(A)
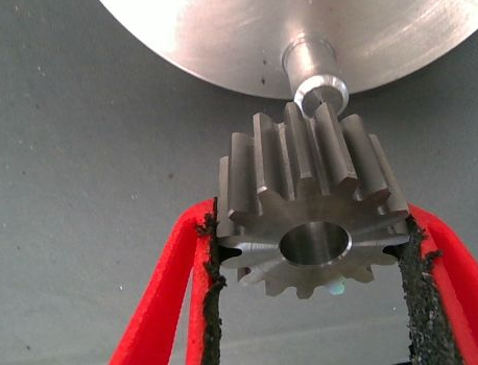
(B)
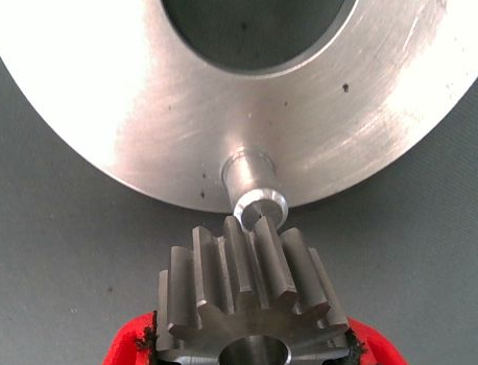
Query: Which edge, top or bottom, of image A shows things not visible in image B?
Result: bottom
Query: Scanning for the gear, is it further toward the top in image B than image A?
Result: no
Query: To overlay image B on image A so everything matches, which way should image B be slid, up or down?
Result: up
